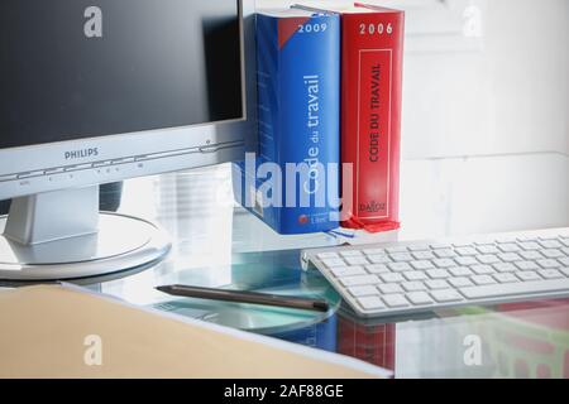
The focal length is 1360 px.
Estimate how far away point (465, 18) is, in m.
1.48
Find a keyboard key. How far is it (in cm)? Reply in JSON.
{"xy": [359, 280], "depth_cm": 97.2}
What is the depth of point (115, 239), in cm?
107.1
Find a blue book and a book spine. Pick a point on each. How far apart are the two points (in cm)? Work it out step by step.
Blue book: at (295, 125), depth ≈ 109.6 cm
Book spine: at (372, 119), depth ≈ 112.1 cm
Offset in the image plane ≈ 6.4 cm
Depth offset = 112.1 − 109.6 = 2.5 cm
Total distance = √(offset in the image plane² + depth offset²) = √(6.4² + 2.5²) = 6.9 cm
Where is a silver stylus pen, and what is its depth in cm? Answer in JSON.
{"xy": [245, 297], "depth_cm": 94.6}
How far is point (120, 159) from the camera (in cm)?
105.1
